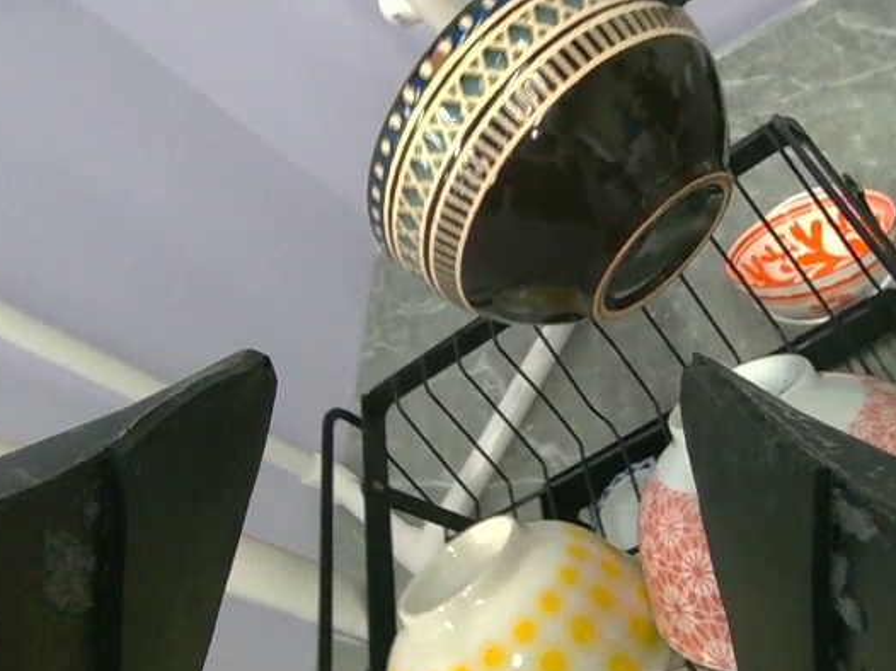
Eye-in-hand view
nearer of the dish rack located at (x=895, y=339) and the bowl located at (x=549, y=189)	the bowl
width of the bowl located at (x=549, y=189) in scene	3.7 inches
